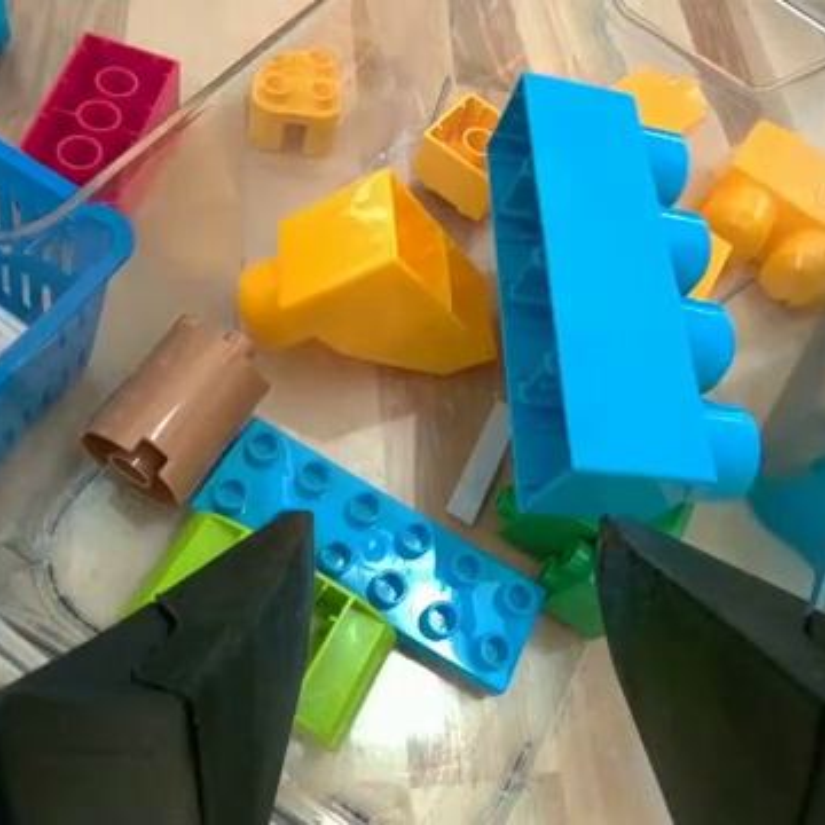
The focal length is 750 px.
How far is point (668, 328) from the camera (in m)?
0.192
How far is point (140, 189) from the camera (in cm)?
24.7
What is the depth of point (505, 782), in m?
0.198
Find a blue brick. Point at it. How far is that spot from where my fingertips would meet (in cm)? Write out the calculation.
Where the fingertips would meet: at (460, 546), depth ≈ 10.9 cm
Blue brick: at (461, 606), depth ≈ 20.2 cm
Ahead = object depth - fingertip depth = 20.2 - 10.9 = 9.3 cm
Right of the fingertips ≈ 0.9 cm
Down from the fingertips ≈ 3.2 cm
Straight-line distance = sqrt(ahead^2 + right^2 + down^2) = sqrt(9.3^2 + 0.9^2 + 3.2^2) = 9.9 cm
